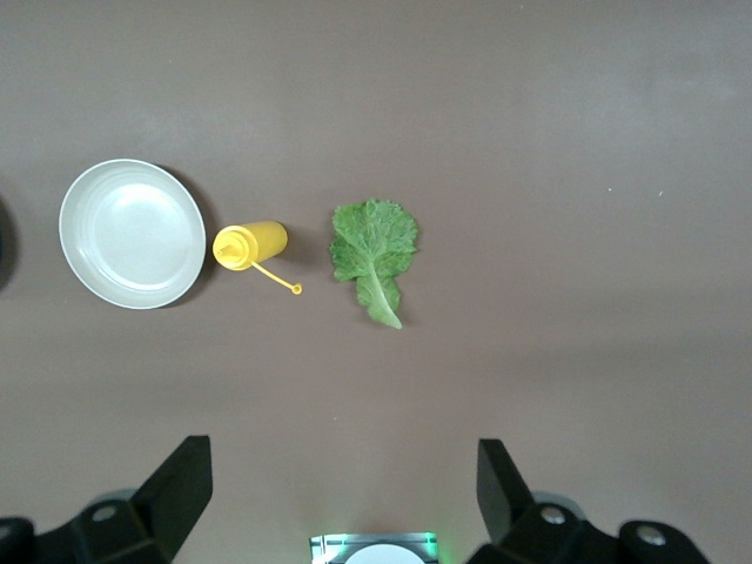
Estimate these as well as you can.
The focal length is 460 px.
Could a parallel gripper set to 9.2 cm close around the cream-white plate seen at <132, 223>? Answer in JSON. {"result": false}
